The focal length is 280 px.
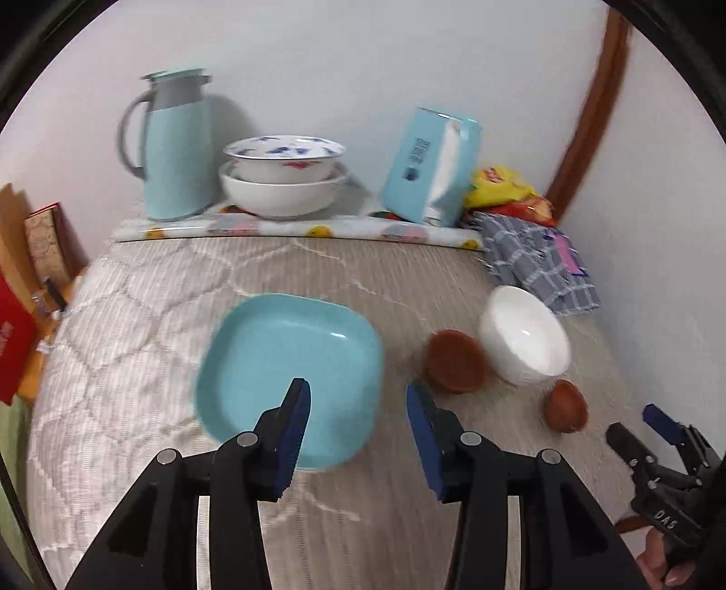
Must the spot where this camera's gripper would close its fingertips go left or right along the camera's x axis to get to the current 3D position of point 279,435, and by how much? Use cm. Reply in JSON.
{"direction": "left", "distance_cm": 2.4}

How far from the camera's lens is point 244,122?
378mm

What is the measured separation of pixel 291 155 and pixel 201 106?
18.9 cm

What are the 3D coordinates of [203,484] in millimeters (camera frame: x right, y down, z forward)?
(-46, 50, 63)

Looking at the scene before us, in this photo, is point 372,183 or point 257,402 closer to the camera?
point 257,402

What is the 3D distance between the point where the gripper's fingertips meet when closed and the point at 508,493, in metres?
0.084

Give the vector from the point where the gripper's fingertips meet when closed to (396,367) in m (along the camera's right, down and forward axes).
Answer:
(0.038, 0.017, 0.142)

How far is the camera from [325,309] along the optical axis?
24.6cm

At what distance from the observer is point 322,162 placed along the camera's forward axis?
32.9cm

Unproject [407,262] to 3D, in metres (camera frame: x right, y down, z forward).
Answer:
(0.069, -0.075, 0.386)

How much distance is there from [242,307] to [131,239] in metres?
0.273

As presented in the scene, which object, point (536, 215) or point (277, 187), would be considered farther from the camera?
point (536, 215)

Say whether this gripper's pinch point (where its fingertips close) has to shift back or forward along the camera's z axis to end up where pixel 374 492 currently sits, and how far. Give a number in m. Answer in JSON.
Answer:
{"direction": "forward", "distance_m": 0.060}

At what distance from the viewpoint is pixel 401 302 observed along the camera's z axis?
1.094ft

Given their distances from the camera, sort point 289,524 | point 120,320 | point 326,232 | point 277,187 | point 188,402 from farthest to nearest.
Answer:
point 326,232
point 277,187
point 120,320
point 188,402
point 289,524

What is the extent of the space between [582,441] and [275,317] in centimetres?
39.7

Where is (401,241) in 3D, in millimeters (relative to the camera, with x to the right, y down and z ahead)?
(64, -112, 407)

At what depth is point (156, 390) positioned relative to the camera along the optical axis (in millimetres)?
201

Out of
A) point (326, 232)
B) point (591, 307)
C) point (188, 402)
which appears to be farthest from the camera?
point (591, 307)

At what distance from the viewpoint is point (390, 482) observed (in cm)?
19.8

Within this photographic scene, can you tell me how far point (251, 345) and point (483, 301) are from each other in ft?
1.010

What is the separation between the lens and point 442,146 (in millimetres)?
349

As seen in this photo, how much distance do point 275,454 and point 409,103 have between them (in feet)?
1.848

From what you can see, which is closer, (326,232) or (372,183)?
(326,232)

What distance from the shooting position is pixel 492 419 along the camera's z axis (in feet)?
0.825

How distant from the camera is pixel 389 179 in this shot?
44.1 cm

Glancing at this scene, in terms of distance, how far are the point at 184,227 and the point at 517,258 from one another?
1.602 feet
